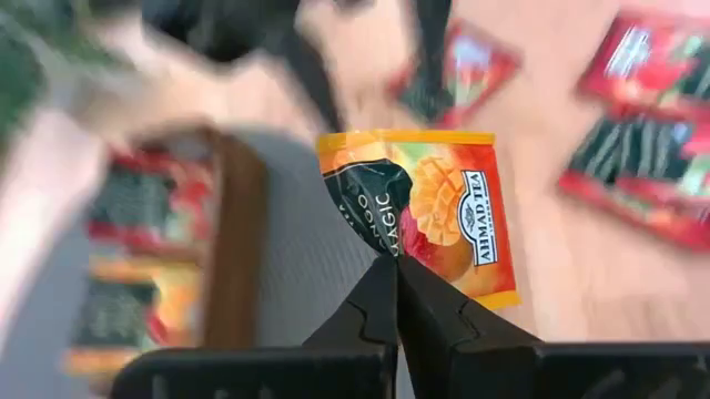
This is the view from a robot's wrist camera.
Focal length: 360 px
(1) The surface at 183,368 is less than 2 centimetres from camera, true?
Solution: no
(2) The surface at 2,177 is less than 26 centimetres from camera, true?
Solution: no
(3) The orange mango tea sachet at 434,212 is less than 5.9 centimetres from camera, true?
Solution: no
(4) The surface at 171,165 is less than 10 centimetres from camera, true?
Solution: no
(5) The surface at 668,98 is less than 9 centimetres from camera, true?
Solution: no
